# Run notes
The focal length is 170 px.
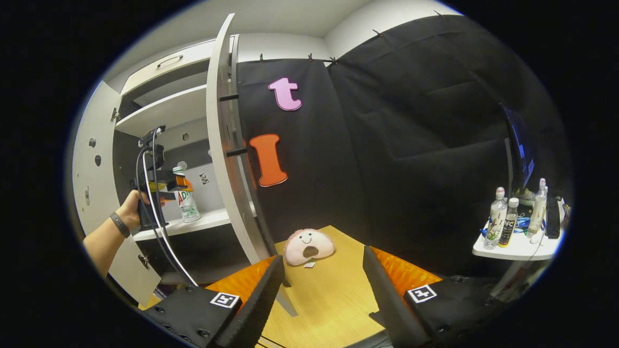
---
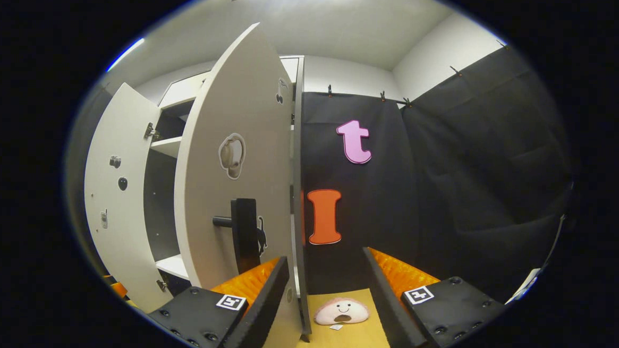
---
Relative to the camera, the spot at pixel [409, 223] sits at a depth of 765 millimetres.
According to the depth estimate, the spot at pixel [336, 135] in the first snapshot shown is 1029 millimetres from the camera.
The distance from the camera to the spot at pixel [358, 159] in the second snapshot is 849 millimetres.
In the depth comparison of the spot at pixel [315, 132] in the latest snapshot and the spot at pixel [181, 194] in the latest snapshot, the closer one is the spot at pixel [181, 194] in the latest snapshot.
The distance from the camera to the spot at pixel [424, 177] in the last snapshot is 789 millimetres.
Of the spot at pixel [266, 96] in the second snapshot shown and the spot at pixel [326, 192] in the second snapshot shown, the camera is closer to the spot at pixel [266, 96] in the second snapshot shown.
